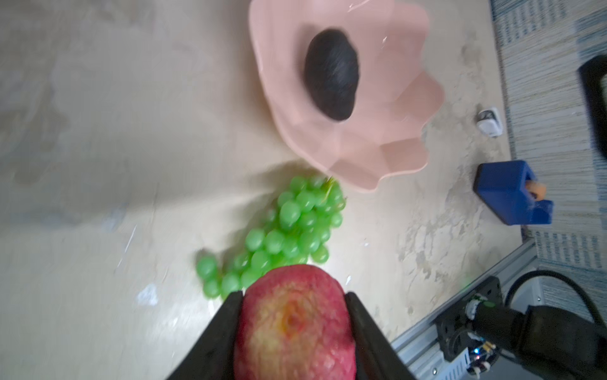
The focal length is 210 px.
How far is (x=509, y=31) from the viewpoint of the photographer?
0.511m

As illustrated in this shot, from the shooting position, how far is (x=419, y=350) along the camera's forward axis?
1.099 feet

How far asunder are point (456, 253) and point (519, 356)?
5.52 inches

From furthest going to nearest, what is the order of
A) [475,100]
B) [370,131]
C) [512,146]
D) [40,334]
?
[512,146], [475,100], [370,131], [40,334]

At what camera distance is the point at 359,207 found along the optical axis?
29.6cm

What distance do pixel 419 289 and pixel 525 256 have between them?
0.378 metres

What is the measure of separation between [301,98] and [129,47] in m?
0.171

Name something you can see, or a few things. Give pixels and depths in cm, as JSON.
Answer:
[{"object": "apple", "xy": [292, 332], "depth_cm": 7.3}]

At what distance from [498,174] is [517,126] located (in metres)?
0.246

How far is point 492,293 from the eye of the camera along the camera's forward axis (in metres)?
0.413

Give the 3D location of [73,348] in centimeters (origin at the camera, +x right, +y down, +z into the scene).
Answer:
(-17.3, 12.3, 16.8)

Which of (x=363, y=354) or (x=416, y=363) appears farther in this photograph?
(x=416, y=363)

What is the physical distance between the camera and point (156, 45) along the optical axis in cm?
20.2

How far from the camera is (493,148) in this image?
0.462 meters

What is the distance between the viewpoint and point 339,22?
0.881 ft

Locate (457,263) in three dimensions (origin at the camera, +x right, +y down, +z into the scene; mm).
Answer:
(304, 137, 388)

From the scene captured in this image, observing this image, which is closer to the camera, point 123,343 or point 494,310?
point 123,343

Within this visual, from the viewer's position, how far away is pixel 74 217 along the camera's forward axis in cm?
17.2
